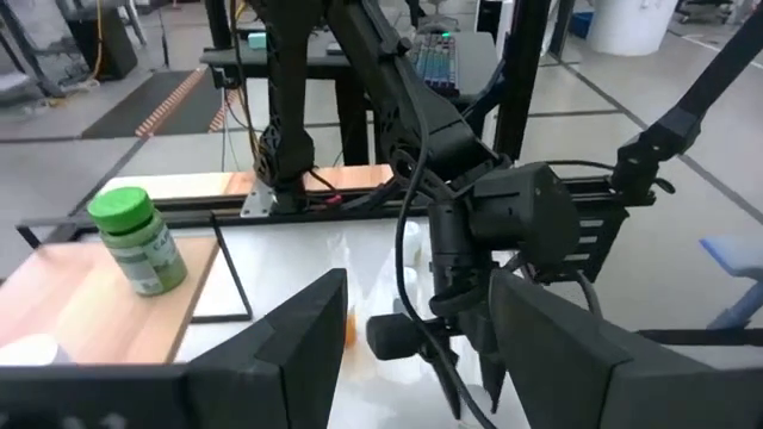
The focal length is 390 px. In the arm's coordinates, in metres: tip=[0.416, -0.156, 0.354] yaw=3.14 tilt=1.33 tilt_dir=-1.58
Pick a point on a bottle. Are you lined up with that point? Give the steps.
Bottle: pixel (136, 237)
Going straight down, the gripper lands: below the picture
Gap right in the picture: about -0.218 m
Gap up in the picture: about 0.179 m
Picture right, in the arm's axes = (cos(yaw), sin(yaw)) = (cos(3.14), sin(3.14)) = (-1.000, 0.002)
Picture up, in the arm's axes = (-sin(yaw), cos(yaw)) = (-0.002, -1.000)
Move = gap right * picture right + gap up * picture up = -0.218 * (-1.000, 0.002) + 0.179 * (-0.002, -1.000) = (0.218, -0.179) m
Goal = tip + move = (0.416, -0.156) + (0.218, -0.179) = (0.634, -0.335) m
Distance to move = sqrt(0.218^2 + (-0.179)^2) = 0.282 m
Lined up (within 0.02 m)? 0.282 >= 0.02, so no
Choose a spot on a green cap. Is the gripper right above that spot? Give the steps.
Green cap: pixel (121, 209)
Going straight down, the gripper lands: below the picture
Gap right in the picture: about -0.222 m
Gap up in the picture: about 0.181 m
Picture right, in the arm's axes = (cos(yaw), sin(yaw)) = (cos(3.14), sin(3.14)) = (-1.000, 0.002)
Picture up, in the arm's axes = (-sin(yaw), cos(yaw)) = (-0.002, -1.000)
Move = gap right * picture right + gap up * picture up = -0.222 * (-1.000, 0.002) + 0.181 * (-0.002, -1.000) = (0.222, -0.181) m
Goal = tip + move = (0.416, -0.156) + (0.222, -0.181) = (0.638, -0.337) m
Distance to move = sqrt(0.222^2 + (-0.181)^2) = 0.286 m
Lined up (within 0.02 m)? 0.286 >= 0.02, so no
